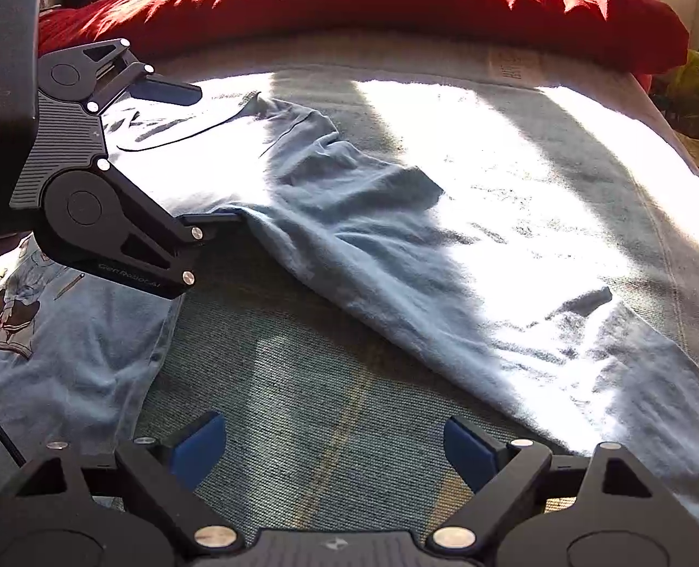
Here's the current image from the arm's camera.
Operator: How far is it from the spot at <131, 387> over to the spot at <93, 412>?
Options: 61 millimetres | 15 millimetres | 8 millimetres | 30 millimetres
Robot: 30 millimetres
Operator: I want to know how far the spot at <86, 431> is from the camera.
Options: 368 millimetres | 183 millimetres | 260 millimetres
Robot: 183 millimetres
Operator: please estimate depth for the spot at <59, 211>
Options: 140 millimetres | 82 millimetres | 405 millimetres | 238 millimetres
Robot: 140 millimetres
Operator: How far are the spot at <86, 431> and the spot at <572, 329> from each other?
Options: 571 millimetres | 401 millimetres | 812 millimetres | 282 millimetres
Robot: 282 millimetres
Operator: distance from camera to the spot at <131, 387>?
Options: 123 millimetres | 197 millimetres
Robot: 197 millimetres
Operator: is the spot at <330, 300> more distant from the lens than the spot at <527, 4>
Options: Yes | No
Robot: No
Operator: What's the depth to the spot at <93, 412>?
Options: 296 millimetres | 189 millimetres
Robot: 189 millimetres
